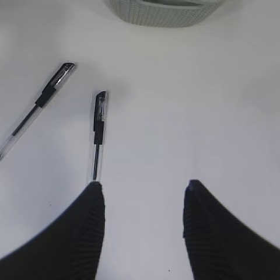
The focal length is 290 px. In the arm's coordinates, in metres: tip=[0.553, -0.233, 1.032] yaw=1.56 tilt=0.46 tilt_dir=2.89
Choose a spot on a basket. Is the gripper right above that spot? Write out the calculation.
Basket: pixel (163, 14)
Spot straight below the gripper: (116, 152)
Offset right in the image: about 0.052 m
Offset up in the image: about 0.161 m
Image right, in the arm's axes = (cos(yaw), sin(yaw)) = (cos(1.56), sin(1.56)) = (0.011, 1.000)
Image up, in the arm's axes = (-sin(yaw), cos(yaw)) = (-1.000, 0.011)
Move = offset right * image right + offset up * image up = 0.052 * (0.011, 1.000) + 0.161 * (-1.000, 0.011) = (-0.160, 0.054) m
Goal = tip + move = (0.553, -0.233) + (-0.160, 0.054) = (0.393, -0.179) m
Length of the move = sqrt((-0.160)^2 + 0.054^2) = 0.169 m
Lined up (within 0.02 m)? 0.169 >= 0.02, so no
